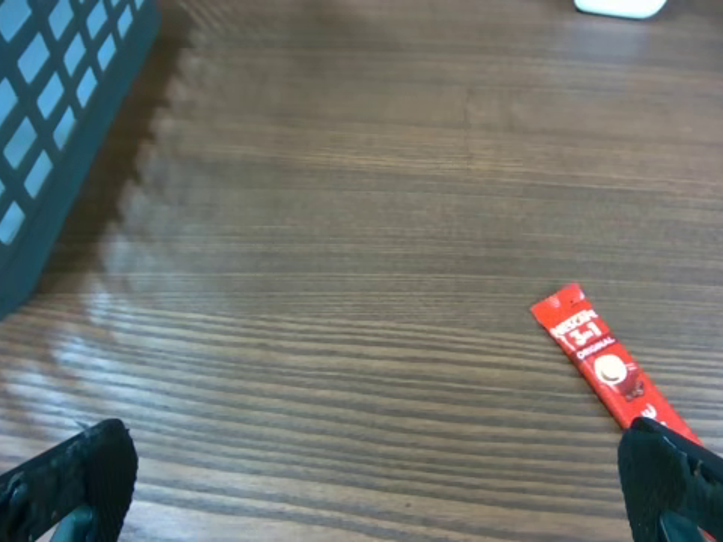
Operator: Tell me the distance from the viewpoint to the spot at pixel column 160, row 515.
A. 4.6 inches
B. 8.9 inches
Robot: B
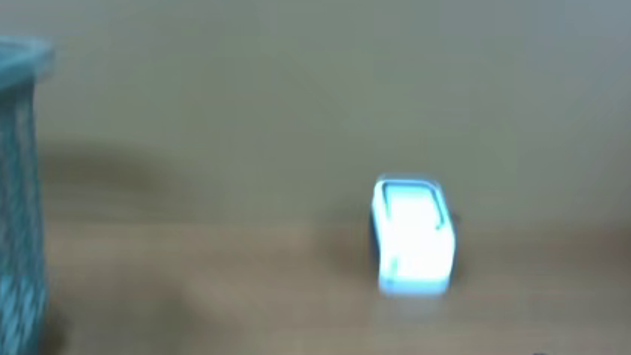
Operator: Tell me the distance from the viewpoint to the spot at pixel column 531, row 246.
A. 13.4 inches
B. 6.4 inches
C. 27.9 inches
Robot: C
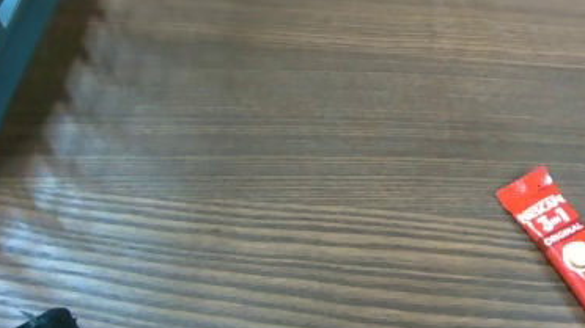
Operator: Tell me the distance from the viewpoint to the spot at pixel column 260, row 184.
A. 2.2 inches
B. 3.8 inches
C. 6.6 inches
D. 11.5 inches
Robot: D
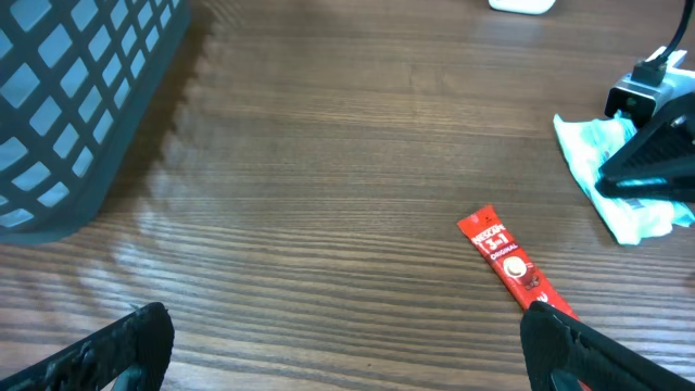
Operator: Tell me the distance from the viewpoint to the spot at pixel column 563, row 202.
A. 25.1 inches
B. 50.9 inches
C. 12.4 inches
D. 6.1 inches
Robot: C
